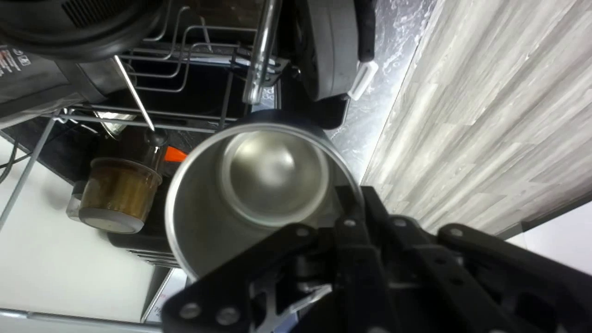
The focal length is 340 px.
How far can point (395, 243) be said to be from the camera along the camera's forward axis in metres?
0.117

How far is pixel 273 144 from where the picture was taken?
0.213m

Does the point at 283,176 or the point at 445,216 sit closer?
the point at 283,176

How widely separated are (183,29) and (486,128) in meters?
2.263

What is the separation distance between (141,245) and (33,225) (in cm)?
21.6

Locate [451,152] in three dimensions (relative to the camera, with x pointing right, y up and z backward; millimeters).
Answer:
(1134, 114, -2476)

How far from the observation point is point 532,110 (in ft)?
6.504

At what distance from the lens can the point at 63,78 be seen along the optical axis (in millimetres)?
277

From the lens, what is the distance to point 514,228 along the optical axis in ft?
11.865

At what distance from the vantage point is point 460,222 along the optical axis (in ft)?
12.132

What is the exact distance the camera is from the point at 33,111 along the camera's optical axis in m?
0.292

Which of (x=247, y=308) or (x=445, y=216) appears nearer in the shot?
(x=247, y=308)

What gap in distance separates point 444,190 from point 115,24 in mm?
3221

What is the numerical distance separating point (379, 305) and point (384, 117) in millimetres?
535

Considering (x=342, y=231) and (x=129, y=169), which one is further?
(x=129, y=169)

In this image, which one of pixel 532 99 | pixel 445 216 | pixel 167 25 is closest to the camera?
pixel 167 25

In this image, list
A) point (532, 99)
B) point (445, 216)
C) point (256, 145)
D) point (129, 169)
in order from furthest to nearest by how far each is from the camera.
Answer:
point (445, 216), point (532, 99), point (129, 169), point (256, 145)

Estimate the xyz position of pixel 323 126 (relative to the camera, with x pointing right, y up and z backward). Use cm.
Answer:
(2.7, 4.0, -32.9)

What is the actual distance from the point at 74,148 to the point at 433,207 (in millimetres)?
3339

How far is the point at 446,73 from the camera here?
1.789m

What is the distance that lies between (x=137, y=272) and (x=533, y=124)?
2308 mm

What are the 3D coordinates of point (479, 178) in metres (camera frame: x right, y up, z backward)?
(1.501, -0.084, -2.782)

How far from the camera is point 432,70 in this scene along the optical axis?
1.773 meters
